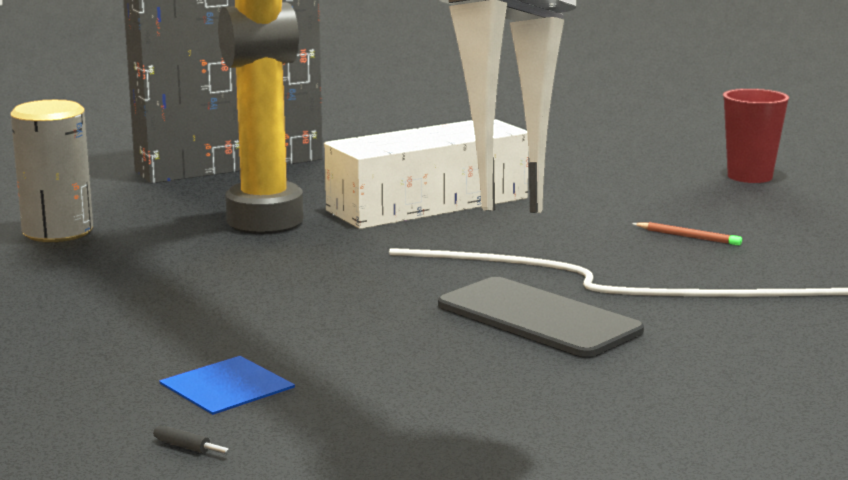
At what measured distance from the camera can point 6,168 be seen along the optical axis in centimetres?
157.9

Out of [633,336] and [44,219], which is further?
[44,219]

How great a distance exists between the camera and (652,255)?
4.264 ft

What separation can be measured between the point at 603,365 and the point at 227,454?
29.7 cm

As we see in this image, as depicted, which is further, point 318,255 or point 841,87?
point 841,87

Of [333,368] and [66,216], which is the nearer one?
[333,368]

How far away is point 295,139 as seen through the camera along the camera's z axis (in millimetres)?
1590

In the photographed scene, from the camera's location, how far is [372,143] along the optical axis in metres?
1.404

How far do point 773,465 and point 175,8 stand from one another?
837mm

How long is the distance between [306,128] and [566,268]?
1.463 feet

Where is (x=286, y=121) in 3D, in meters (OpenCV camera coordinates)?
(-0.151, -0.131, 1.578)

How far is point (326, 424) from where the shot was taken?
3.179 ft

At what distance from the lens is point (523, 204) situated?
4.756 ft

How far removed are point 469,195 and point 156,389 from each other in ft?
1.623

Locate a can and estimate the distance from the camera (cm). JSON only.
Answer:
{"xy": [52, 170], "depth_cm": 131.2}

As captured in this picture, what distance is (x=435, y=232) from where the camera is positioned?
53.69 inches

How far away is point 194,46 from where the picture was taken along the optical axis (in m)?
1.503

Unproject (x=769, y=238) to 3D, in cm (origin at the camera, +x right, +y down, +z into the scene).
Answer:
(32.5, -0.1, 134.6)
